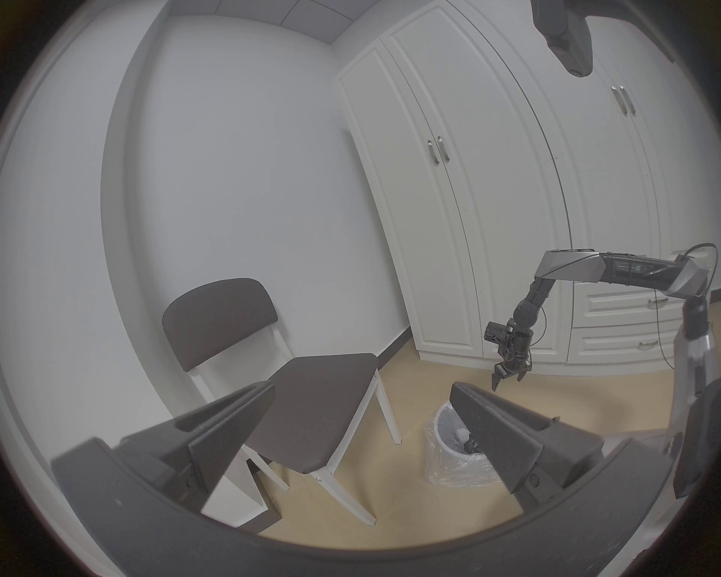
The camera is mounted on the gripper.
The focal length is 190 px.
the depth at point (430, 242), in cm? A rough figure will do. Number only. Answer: 84
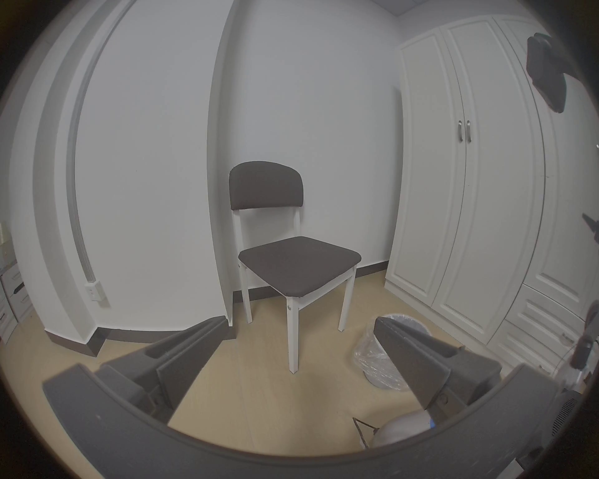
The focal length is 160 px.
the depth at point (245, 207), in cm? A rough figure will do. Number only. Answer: 63
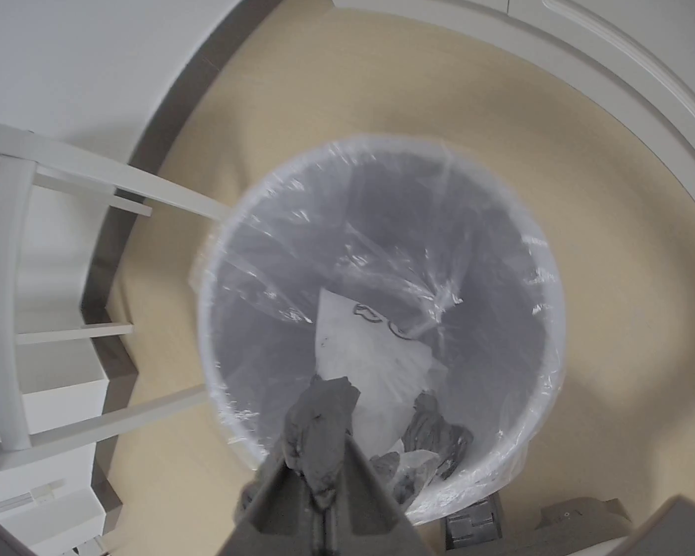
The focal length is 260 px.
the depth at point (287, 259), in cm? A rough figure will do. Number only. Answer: 19
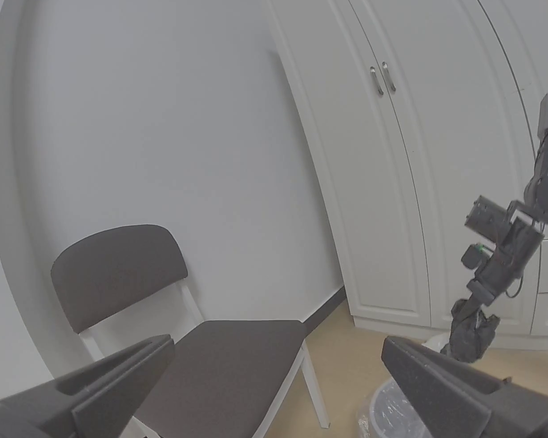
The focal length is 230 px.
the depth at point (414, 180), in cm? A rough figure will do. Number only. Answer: 71
